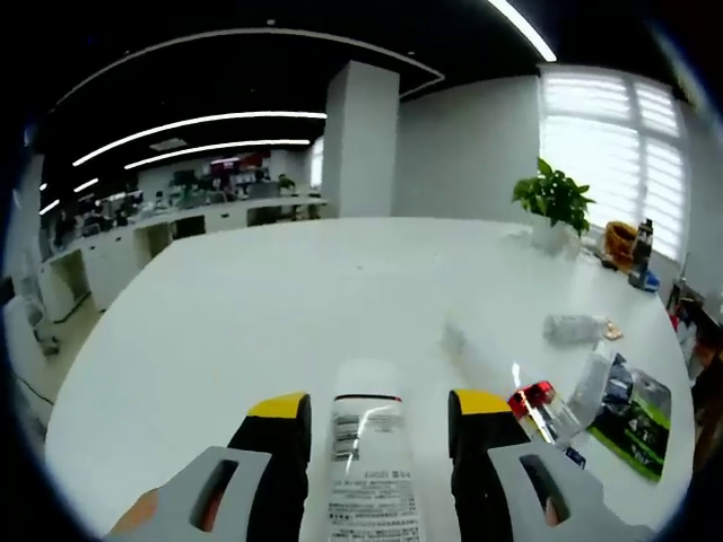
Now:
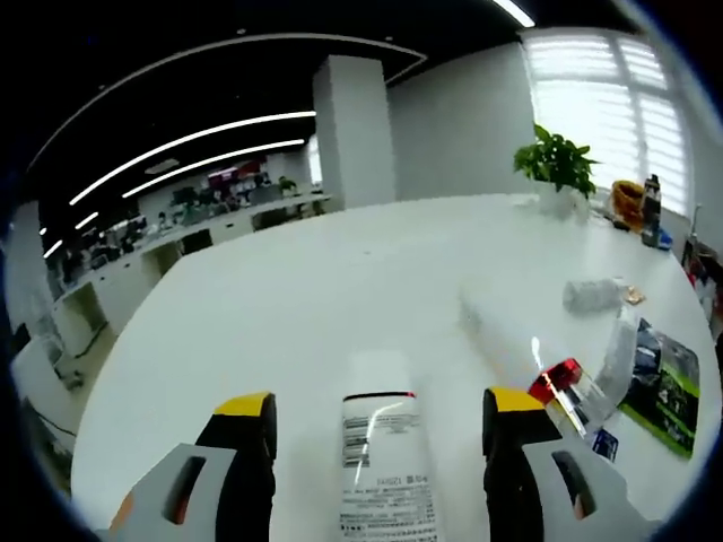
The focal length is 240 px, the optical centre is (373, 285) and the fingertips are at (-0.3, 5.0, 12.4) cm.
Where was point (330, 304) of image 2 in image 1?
[322, 309]
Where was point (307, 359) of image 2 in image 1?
[298, 359]
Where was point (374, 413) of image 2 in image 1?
[365, 412]
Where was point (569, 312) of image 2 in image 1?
[549, 343]
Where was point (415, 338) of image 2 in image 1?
[401, 351]
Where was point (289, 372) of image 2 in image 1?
[280, 369]
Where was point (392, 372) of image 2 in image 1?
[380, 379]
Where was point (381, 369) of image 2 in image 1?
[371, 374]
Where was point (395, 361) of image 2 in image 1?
[382, 371]
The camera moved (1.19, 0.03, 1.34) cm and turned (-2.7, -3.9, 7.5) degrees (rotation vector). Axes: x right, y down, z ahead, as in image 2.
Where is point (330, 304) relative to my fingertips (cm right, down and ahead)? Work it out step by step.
In image 1: (322, 309)
Lens distortion: small
Without the rotation = (322, 309) rotated by (2.7, 3.9, -7.5) degrees = (342, 303)
Parallax in x = 342 − 330 = 12 px
Pixels from centre = 342 − 373 = -31 px
Depth = (focal length × move right − pixels from centre × move ahead) / parallax = (240 × 1.19 − (-31) × 1.34) / 12 = (285.6 − (-41.54)) / 12 = 327.14 / 12 = 27.3 cm
Right of the camera = (x − centre x) × depth / focal length = (330 − 373) × 27.3 / 240 = -4.9 cm
Down from the camera = (y − centre y) × depth / focal length = (304 − 285) × 27.3 / 240 = 2.2 cm
Offset = (right, down, depth) − fingertips = (-4.9, 2.2, 27.3) − (-0.3, 5.0, 12.4) = (-4.6, -2.8, 14.9) cm
Between the fingers? no
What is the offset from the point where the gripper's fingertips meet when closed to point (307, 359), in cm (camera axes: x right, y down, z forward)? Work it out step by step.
In image 1: (298, 359)
Lens distortion: small
Without the rotation = (298, 359) rotated by (2.7, 3.9, -7.5) degrees = (326, 353)
Parallax in x = 326 − 307 = 19 px
Pixels from centre = 326 − 373 = -47 px
Depth = (focal length × move right − pixels from centre × move ahead) / parallax = (240 × 1.19 − (-47) × 1.34) / 19 = (285.6 − (-62.98)) / 19 = 348.58 / 19 = 18.3 cm
Right of the camera ≈ -5.3 cm
Down from the camera ≈ 6.0 cm
Offset = (right, down, depth) − fingertips = (-5.3, 6.0, 18.3) − (-0.3, 5.0, 12.4) = (-5.0, 1.0, 5.9) cm
Between the fingers? no
